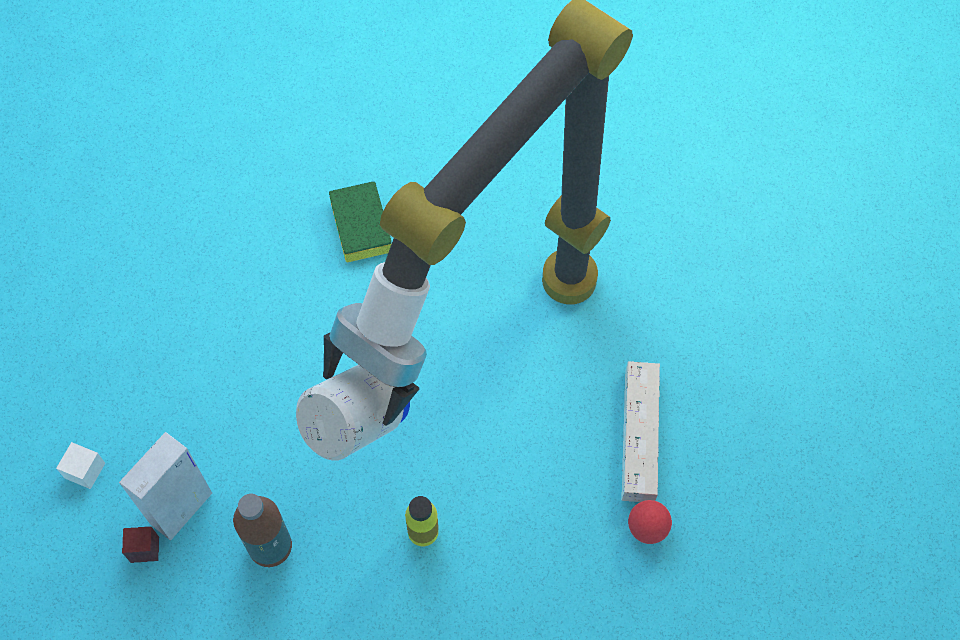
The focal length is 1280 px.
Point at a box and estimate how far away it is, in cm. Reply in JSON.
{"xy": [166, 486], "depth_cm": 163.2}
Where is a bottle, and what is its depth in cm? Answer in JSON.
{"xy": [422, 521], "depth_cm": 166.7}
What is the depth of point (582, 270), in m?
1.855
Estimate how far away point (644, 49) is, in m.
2.120
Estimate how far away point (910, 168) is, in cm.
201.9
